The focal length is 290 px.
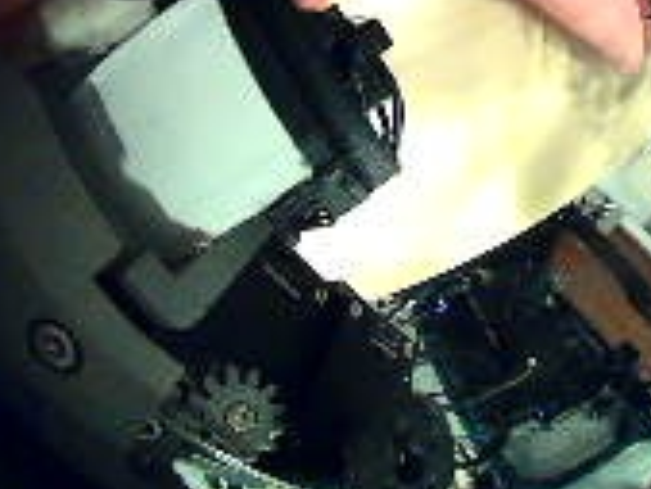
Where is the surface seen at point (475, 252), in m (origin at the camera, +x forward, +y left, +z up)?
(0.309, -0.152, -0.020)

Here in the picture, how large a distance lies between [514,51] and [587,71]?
89 millimetres

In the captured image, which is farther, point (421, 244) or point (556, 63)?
point (421, 244)

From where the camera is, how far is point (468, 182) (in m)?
0.208

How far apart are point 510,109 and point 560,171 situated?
0.427ft

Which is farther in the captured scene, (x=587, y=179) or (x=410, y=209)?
(x=587, y=179)

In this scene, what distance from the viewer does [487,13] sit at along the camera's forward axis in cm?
9.8

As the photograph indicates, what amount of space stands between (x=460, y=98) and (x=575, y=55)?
101mm

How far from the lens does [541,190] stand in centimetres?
24.8

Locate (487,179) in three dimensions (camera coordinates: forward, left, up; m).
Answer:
(0.210, -0.123, 0.040)

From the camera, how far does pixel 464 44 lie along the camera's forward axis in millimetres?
113

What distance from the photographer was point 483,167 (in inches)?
7.77

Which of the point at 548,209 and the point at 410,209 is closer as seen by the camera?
the point at 410,209

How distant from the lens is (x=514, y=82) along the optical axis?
0.137 m

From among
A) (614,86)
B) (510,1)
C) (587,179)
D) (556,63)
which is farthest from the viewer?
(587,179)

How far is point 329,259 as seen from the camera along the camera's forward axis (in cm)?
25.8

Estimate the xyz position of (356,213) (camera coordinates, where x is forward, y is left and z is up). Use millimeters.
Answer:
(212, -21, 21)

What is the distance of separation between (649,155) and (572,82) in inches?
11.12

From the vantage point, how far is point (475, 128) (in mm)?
164

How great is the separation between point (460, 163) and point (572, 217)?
334mm

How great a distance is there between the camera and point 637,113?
0.648ft

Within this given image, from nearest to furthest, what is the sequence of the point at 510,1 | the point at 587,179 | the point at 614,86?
1. the point at 510,1
2. the point at 614,86
3. the point at 587,179

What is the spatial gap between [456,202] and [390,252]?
0.070 metres
